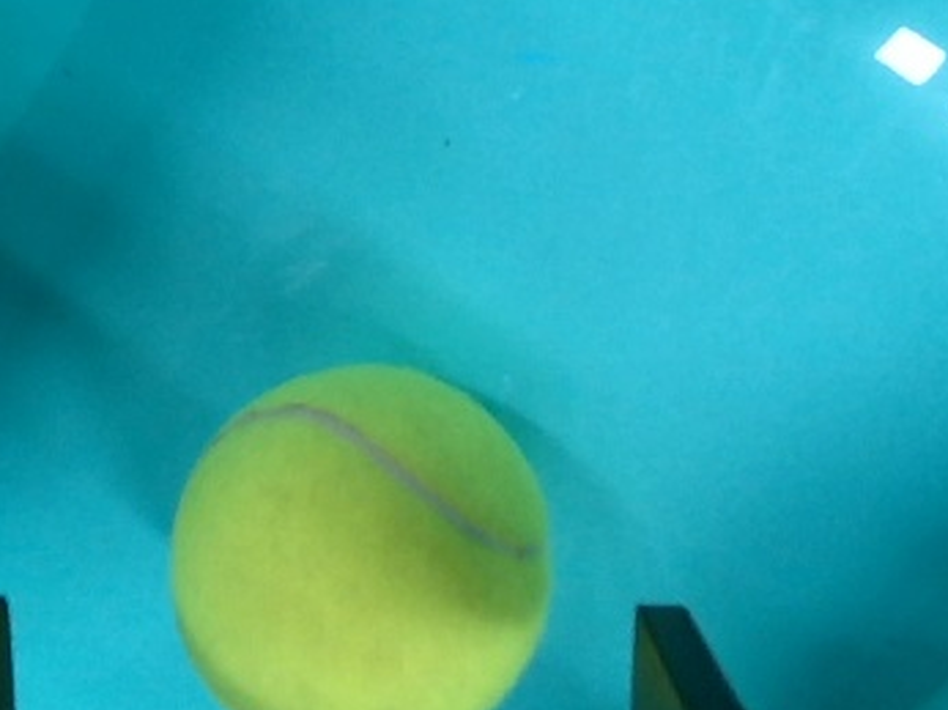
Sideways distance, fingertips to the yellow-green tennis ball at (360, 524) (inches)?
0.2 inches to the right
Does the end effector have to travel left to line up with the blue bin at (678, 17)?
no
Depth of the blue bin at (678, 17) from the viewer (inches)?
~7.3 inches
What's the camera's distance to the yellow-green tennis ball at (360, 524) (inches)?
~6.0 inches
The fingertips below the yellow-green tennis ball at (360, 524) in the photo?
yes
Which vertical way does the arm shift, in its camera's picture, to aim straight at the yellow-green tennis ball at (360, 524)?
up
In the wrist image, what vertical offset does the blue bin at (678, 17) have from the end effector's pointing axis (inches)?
3.8 inches up
